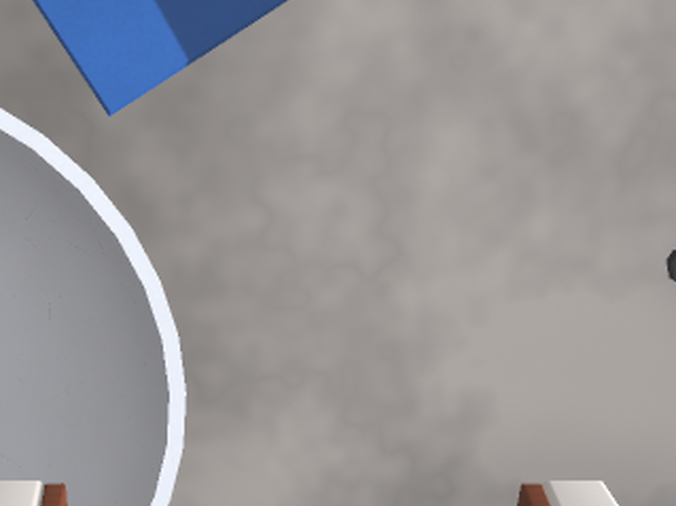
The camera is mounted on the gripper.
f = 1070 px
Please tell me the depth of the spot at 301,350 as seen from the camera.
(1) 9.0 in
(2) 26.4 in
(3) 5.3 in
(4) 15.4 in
1
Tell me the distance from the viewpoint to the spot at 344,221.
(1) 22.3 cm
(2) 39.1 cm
1
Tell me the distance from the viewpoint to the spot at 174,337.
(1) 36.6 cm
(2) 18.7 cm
2
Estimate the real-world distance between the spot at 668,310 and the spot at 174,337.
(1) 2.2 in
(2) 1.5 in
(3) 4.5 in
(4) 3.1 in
3
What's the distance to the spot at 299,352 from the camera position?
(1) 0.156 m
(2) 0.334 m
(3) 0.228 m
3
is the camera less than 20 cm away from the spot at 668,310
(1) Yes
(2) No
2
